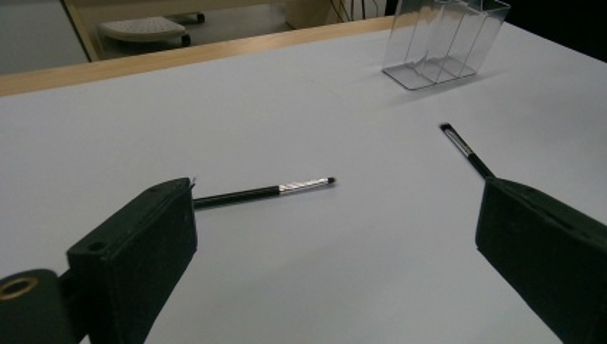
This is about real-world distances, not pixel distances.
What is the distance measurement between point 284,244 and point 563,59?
0.53m

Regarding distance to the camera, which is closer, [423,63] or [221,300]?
[221,300]

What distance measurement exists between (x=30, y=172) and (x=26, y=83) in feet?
0.64

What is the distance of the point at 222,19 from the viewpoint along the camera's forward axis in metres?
2.04

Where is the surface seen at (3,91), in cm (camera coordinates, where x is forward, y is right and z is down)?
(35.4, -34.4, -9.3)

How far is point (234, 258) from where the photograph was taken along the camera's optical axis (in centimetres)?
20.8

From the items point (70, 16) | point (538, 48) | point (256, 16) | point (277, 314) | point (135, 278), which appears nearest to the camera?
point (135, 278)

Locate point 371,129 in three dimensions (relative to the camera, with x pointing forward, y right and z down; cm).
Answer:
(31.6, 6.9, -4.3)

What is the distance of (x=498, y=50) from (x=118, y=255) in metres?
0.58

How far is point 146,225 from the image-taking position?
68 mm

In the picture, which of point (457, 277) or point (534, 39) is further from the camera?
point (534, 39)

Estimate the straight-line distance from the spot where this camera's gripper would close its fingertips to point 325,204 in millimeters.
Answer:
133

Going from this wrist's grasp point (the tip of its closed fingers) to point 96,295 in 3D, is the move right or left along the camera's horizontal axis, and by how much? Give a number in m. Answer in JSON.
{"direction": "left", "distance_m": 0.049}

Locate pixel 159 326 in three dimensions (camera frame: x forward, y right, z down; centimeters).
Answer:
(17.5, -8.2, 8.7)

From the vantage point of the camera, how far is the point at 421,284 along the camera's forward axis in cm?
20.3

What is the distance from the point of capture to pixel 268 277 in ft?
0.66

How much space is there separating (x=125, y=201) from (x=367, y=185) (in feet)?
0.63

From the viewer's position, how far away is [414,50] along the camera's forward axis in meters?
0.36

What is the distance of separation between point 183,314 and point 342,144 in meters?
0.19

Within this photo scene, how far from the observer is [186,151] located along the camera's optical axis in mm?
279

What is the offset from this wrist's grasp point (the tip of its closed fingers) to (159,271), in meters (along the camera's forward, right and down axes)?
(-0.040, -0.044, 0.016)

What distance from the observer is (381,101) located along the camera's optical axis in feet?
1.17

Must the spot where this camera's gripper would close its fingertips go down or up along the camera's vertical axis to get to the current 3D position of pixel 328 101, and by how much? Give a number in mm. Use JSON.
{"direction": "up", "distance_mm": 87}

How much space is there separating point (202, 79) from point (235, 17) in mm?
1983

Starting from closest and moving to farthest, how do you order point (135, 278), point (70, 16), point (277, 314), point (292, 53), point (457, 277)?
point (135, 278) < point (277, 314) < point (457, 277) < point (292, 53) < point (70, 16)

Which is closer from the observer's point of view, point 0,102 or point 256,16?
point 0,102

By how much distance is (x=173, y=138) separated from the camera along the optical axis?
29.0 cm
